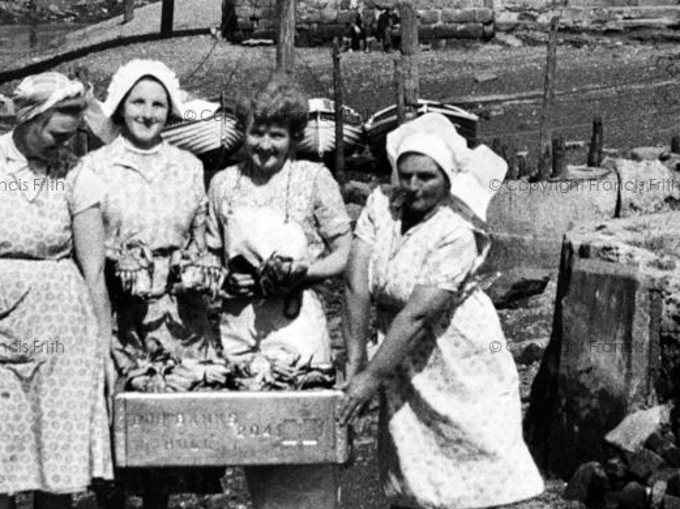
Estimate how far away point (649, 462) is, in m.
8.836
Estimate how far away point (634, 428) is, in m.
9.023
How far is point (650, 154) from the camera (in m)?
16.648
